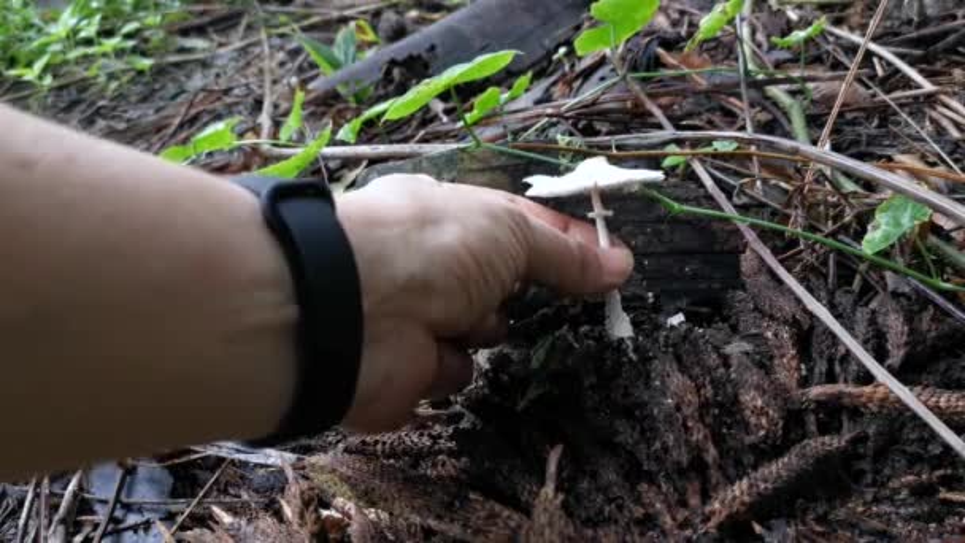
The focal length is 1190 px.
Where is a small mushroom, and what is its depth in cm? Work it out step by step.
Location: (594, 184)
Edge pixels: (584, 161), (626, 337)
Span in the image = √((626 - 584)² + (337 - 161)²) = 181 px
True span ≈ 5.3 cm
Depth = focal length × true span / span in the image = 1190 × 5.3 / 181 = 34.8 cm
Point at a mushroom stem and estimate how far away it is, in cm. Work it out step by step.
Location: (613, 296)
Edge pixels: (594, 188), (621, 337)
Span in the image = √((621 - 594)² + (337 - 188)²) = 151 px
True span ≈ 4.6 cm
Depth = focal length × true span / span in the image = 1190 × 4.6 / 151 = 36.3 cm
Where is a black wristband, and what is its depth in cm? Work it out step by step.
Location: (316, 304)
Edge pixels: (303, 183), (329, 427)
Span in the image = √((329 - 303)² + (427 - 183)²) = 245 px
True span ≈ 5.9 cm
Depth = focal length × true span / span in the image = 1190 × 5.9 / 245 = 28.7 cm
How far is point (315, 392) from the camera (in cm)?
28.4
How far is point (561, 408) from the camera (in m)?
0.35
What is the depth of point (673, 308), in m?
0.38
